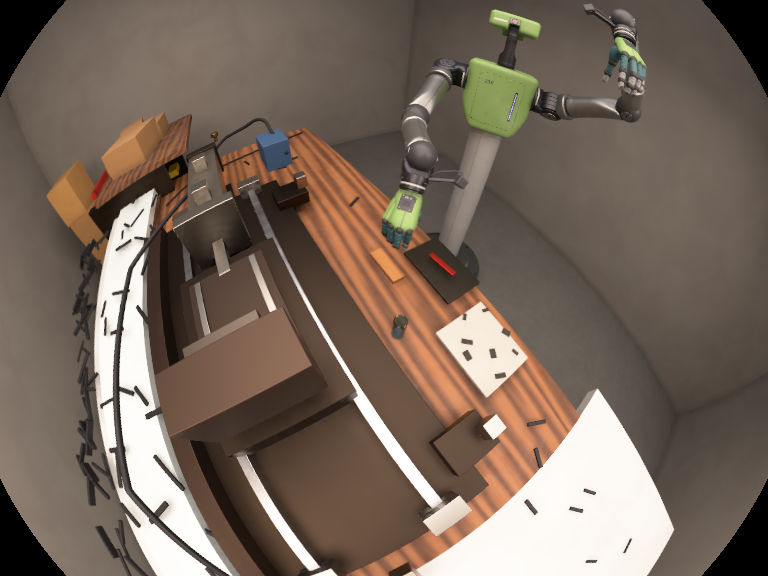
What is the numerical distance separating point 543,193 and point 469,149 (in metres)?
1.34

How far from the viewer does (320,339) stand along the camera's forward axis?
1.652 ft

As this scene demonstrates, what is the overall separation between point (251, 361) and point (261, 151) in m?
0.76

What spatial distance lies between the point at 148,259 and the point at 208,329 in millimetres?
517

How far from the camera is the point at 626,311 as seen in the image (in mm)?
1533

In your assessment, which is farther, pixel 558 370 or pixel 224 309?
pixel 558 370

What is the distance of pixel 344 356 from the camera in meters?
0.59

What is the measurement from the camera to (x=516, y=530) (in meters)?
0.38

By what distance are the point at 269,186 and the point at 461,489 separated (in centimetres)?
118.4

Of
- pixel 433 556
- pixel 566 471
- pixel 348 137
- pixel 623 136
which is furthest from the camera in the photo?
pixel 348 137

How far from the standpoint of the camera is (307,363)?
0.27 metres

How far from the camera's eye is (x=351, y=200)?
3.185 feet

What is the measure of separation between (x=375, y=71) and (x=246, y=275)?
2.90m

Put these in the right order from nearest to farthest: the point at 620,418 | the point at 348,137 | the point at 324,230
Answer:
the point at 324,230 → the point at 620,418 → the point at 348,137

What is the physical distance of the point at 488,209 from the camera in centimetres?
220.2

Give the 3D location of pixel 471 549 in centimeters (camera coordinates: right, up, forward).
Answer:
(21.1, -63.0, 36.6)

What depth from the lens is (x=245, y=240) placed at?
667 millimetres

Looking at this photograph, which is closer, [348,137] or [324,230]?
[324,230]

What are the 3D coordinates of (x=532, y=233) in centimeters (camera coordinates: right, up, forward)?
(137.2, 50.3, 208.1)

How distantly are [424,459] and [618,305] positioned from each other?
2273 mm

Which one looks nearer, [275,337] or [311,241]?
[275,337]

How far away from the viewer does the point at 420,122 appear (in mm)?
625

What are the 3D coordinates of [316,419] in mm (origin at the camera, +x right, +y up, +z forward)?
(-139, -271, 473)
